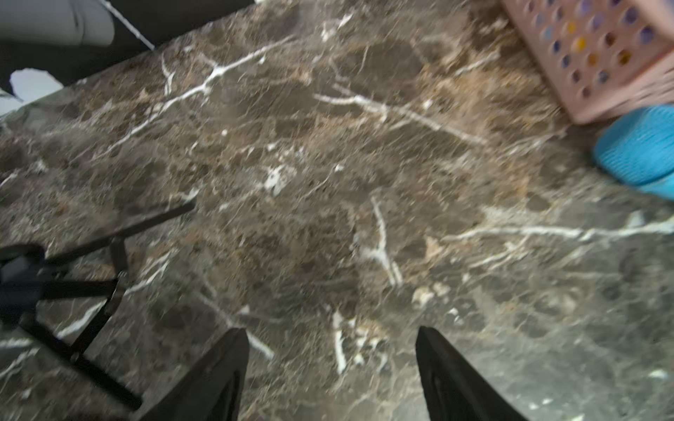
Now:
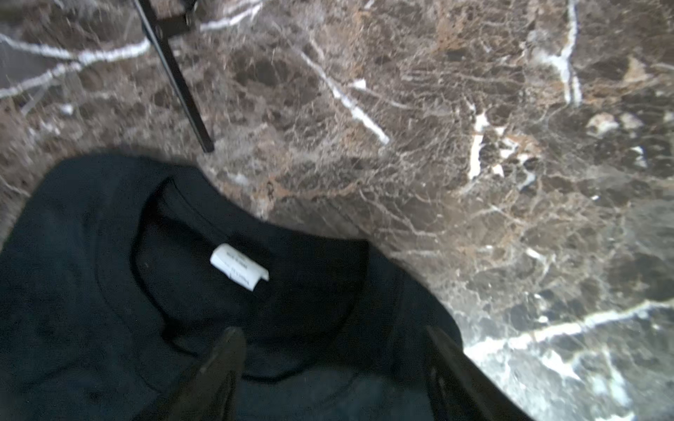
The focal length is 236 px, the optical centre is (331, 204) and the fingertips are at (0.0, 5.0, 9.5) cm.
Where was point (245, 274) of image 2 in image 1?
out of view
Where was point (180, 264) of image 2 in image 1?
out of view
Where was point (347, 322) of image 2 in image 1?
out of view
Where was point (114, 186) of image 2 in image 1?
out of view
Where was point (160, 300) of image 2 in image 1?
out of view
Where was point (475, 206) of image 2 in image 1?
[349, 399]
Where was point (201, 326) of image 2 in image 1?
out of view
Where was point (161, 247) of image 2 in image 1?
out of view
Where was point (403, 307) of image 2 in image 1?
out of view
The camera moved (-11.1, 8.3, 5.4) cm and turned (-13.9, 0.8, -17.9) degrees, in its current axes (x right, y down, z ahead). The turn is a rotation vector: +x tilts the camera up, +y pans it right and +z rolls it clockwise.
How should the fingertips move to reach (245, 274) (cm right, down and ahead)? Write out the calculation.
Same point in image 1: out of view, so can't triangulate
Depth by eye ≈ 14.1 cm
Right of the camera ≈ -5.1 cm
Down from the camera ≈ 3.9 cm
From the fingertips = (right, down, depth) − fingertips = (-5.1, 3.9, 14.1) − (0.0, 5.0, 9.5) = (-5.1, -1.1, 4.6) cm
Would closing now pinch that exact spot? no
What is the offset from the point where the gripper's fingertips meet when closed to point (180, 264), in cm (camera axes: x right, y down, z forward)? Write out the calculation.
Same point in image 1: out of view, so can't triangulate
Depth by eye ≈ 14.7 cm
Right of the camera ≈ -9.4 cm
Down from the camera ≈ 3.5 cm
From the fingertips = (right, down, depth) − fingertips = (-9.4, 3.5, 14.7) − (0.0, 5.0, 9.5) = (-9.4, -1.5, 5.2) cm
Would closing now pinch that exact spot? no
